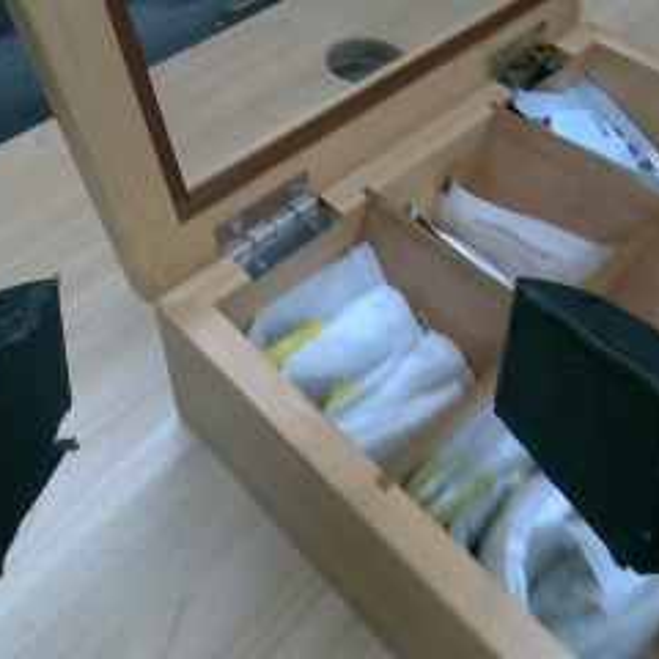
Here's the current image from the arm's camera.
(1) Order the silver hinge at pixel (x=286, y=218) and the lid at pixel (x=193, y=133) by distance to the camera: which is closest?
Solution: the silver hinge
